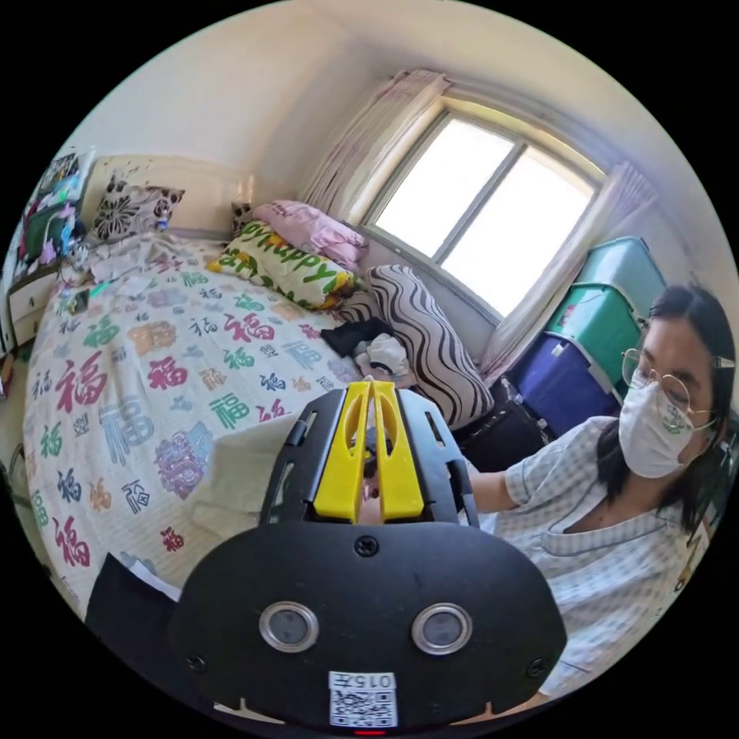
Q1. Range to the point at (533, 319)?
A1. About 1.11 metres from the camera.

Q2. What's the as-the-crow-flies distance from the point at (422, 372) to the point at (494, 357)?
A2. Straight line: 0.60 metres.

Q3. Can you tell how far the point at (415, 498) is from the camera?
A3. Close to 0.06 metres.

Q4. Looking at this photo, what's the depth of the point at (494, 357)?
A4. About 1.28 metres from the camera.

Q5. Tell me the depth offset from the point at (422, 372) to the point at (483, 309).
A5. 0.39 metres behind.

